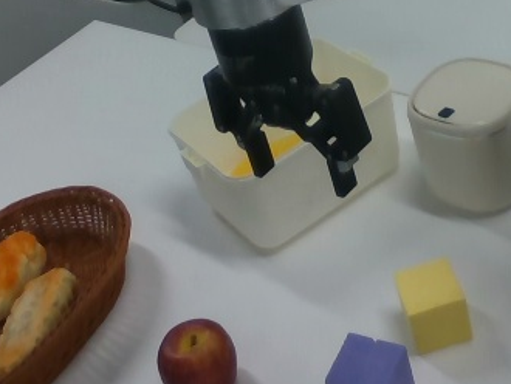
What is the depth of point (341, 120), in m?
0.715
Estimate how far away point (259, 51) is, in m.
0.703
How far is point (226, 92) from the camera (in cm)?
79.0
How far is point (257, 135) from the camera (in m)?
0.813
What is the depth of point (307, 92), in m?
0.727
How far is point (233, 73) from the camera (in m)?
0.719
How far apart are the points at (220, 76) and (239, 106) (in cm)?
3.9
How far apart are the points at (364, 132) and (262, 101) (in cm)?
8.8
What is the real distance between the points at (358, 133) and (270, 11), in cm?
12.6
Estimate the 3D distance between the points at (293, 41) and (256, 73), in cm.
3.7
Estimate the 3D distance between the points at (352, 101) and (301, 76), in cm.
4.4
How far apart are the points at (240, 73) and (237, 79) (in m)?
0.007
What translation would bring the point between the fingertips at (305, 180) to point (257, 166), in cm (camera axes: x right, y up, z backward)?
-4.2, 1.0, -1.5
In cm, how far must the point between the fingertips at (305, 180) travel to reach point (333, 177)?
5.1
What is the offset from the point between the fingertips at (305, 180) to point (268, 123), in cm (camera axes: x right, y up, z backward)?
-3.0, 5.1, 3.0
